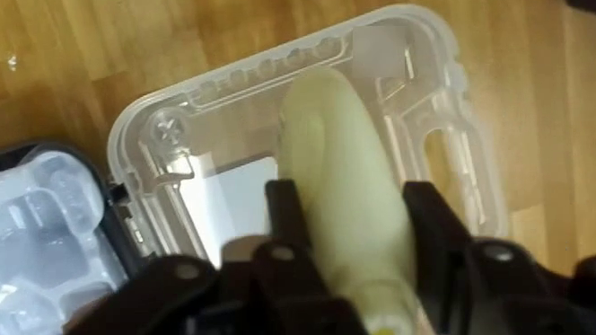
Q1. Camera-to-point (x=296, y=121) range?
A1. roughly 17.5 cm

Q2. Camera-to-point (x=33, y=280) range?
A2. roughly 43.2 cm

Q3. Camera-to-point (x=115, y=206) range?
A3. roughly 41.7 cm

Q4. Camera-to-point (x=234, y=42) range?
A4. roughly 43.5 cm

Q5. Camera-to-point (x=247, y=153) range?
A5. roughly 46.5 cm

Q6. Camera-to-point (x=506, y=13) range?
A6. roughly 47.1 cm

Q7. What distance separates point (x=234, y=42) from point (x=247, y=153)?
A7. roughly 7.9 cm

